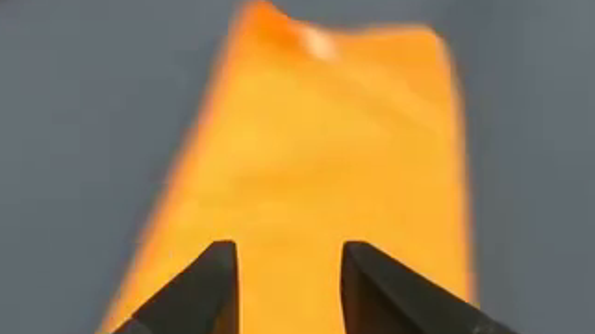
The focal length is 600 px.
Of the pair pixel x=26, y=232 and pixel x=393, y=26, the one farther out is pixel x=393, y=26.
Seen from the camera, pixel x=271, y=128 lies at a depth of 36.2 centimeters.
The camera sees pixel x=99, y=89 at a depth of 38.3 centimeters.
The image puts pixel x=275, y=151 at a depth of 34.6 centimeters.
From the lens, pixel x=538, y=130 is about 39.4 centimeters away.
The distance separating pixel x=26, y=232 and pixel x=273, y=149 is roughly 14.1 centimeters.
